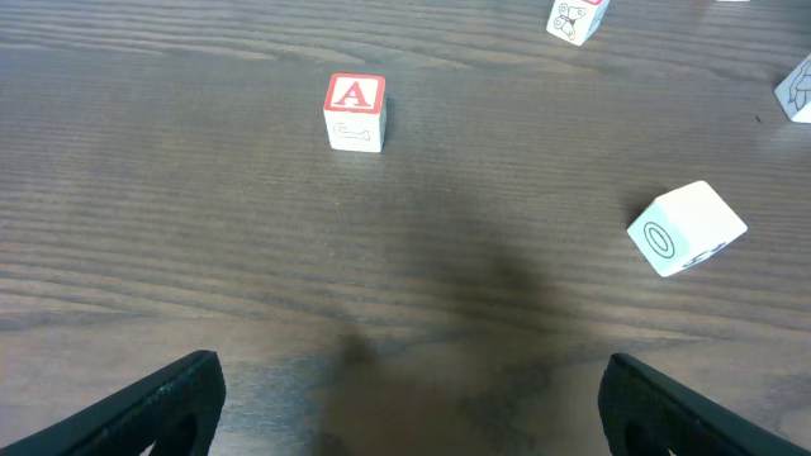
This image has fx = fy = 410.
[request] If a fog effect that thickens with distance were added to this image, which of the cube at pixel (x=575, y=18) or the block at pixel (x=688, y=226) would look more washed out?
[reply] The cube.
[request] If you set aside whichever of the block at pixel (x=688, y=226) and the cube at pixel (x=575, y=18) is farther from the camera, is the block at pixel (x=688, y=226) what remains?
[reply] Yes.
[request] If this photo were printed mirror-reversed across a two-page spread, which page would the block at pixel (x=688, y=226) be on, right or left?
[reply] Left.
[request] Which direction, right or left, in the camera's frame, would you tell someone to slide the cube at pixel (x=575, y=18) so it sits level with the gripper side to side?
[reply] Left.
